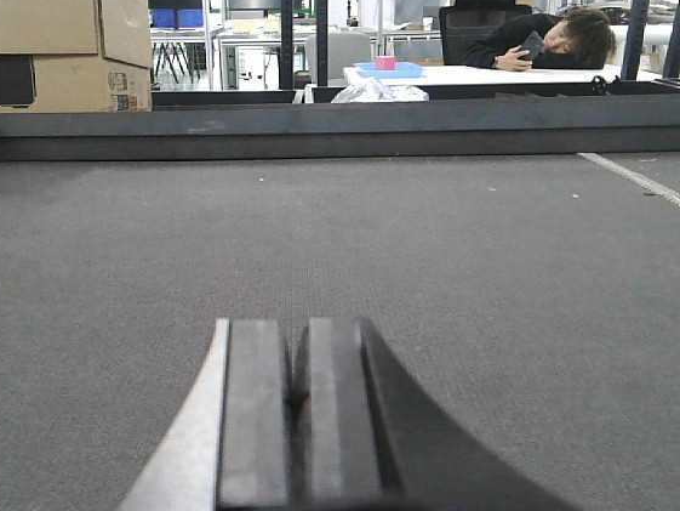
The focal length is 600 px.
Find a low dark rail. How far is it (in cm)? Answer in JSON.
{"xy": [292, 130], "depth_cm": 89.0}
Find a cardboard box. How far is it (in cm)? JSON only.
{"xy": [21, 38], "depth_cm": 88.8}
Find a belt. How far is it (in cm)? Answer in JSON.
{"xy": [268, 232], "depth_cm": 62.3}
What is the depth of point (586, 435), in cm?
33.0
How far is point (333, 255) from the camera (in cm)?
56.4
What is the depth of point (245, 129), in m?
0.893
